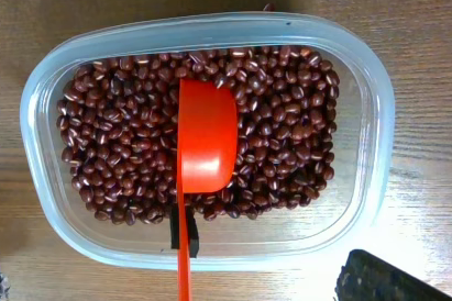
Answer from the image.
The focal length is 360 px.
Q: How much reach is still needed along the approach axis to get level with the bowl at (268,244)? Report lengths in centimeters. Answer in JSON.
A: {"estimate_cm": 6.9}
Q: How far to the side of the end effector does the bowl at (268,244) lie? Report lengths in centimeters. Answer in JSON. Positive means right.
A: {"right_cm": 4.7}
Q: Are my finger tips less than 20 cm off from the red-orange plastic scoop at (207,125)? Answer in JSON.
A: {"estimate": true}
